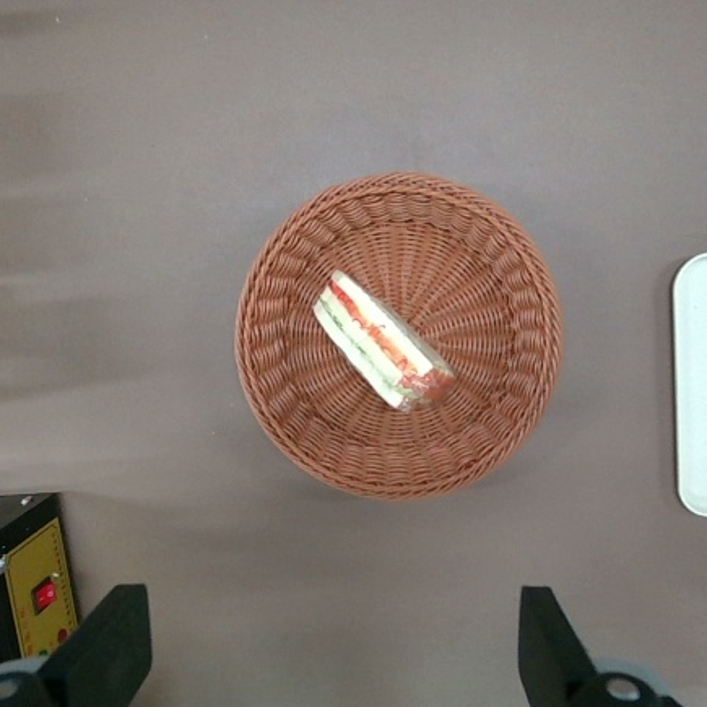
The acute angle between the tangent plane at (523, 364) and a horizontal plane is 53 deg.
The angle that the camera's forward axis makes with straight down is 8 deg.
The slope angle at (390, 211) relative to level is 58 deg.
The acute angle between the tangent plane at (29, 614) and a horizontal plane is 89 deg.
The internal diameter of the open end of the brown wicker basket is 28 cm.
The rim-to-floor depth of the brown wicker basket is 4 cm.
